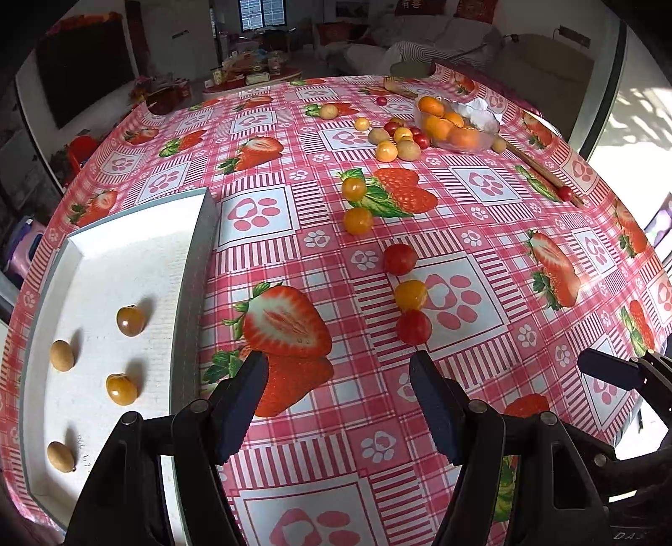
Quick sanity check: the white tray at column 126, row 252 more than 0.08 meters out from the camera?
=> Yes.
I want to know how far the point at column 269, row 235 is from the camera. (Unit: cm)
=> I'd estimate 19.9 centimeters.
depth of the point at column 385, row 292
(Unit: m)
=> About 0.172 meters.
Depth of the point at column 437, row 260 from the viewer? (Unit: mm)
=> 187 millimeters, roughly.
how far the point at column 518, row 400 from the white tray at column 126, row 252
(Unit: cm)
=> Estimated: 34.9 centimeters.
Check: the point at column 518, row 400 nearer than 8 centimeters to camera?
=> No.
